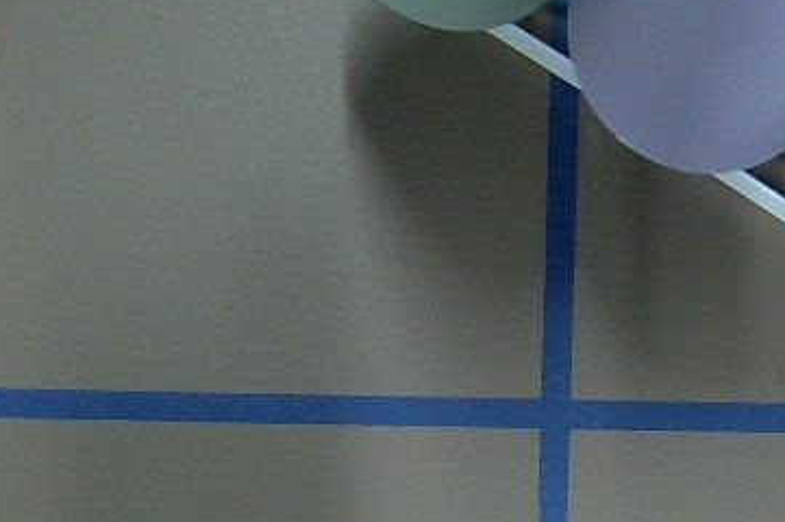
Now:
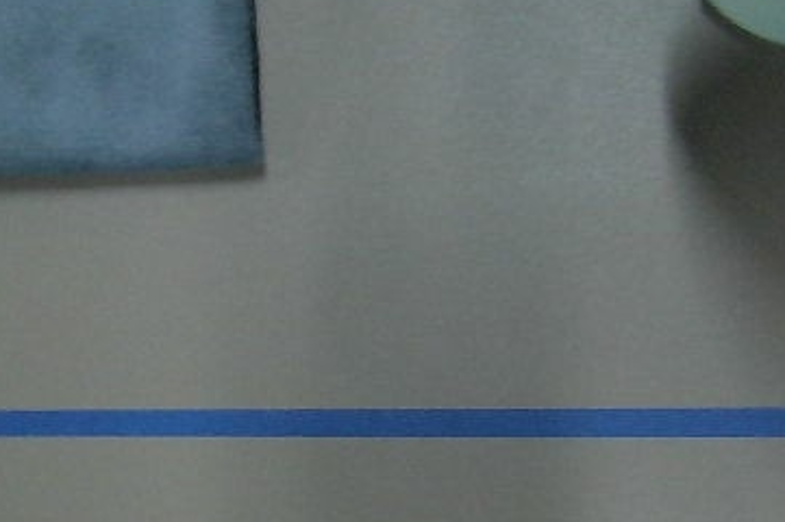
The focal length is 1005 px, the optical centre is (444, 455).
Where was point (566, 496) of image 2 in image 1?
[237, 484]
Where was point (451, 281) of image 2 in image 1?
[120, 256]
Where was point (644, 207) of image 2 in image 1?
[320, 190]
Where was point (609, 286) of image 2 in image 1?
[284, 268]
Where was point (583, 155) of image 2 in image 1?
[260, 133]
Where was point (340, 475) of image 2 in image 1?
out of view
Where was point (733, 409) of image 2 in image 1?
[405, 399]
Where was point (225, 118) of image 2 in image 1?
out of view
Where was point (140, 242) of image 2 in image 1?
out of view
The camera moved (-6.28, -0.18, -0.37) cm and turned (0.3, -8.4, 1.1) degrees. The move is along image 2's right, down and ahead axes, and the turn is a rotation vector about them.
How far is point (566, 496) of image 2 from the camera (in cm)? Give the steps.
Same point in image 1: (237, 484)
Lens distortion: small
Corrected for the turn = (237, 484) rotated by (-0.3, 8.4, -1.1) degrees = (388, 491)
Parallax in x = 388 - 566 = -178 px
Pixels from centre = 388 - 444 = -56 px
Depth = (focal length * move right - pixels from centre * move ahead) / parallax = (1005 * (-6.28) - (-56) * (-0.37)) / (-178) = (-6311.4 - 20.72) / (-178) = -6332.12 / (-178) = 35.6 cm
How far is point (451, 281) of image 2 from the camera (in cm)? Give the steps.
Same point in image 1: (120, 256)
Lens distortion: small
Corrected for the turn = (120, 256) rotated by (-0.3, 8.4, -1.1) degrees = (273, 273)
Parallax in x = 273 - 451 = -178 px
Pixels from centre = 273 - 444 = -171 px
Depth = (focal length * move right - pixels from centre * move ahead) / parallax = (1005 * (-6.28) - (-171) * (-0.37)) / (-178) = (-6311.4 - 63.27) / (-178) = -6374.67 / (-178) = 35.8 cm
